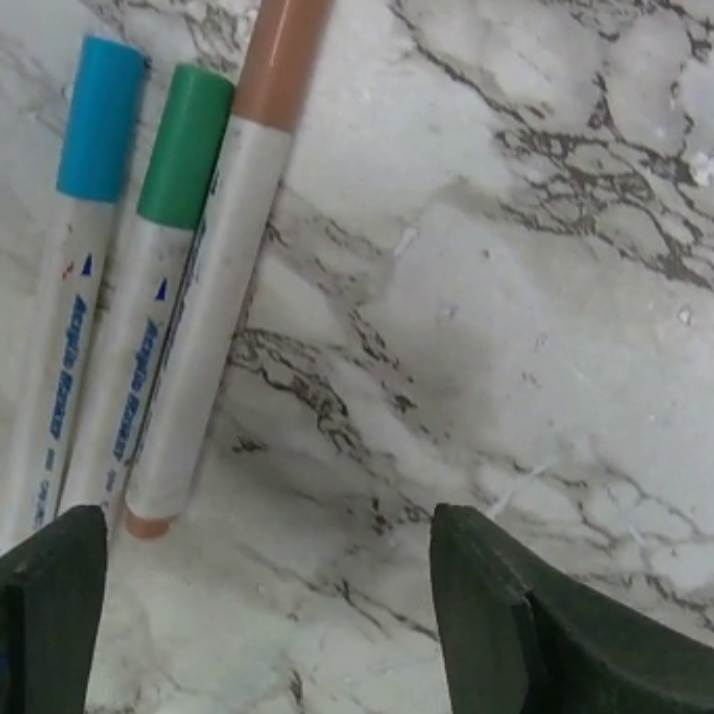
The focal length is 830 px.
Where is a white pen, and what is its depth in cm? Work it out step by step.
Position in the image: (109, 76)
Endpoints: (39, 291), (94, 302)
Size in the image = √((94 - 39)² + (302 - 291)²) = 56 px
Actual size ≈ 1.1 cm
Distance from the camera = focal length · actual size / size in the image = 830 · 1.1 / 56 = 16.3 cm
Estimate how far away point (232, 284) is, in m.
0.167
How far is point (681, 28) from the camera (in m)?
0.152
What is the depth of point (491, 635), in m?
0.105
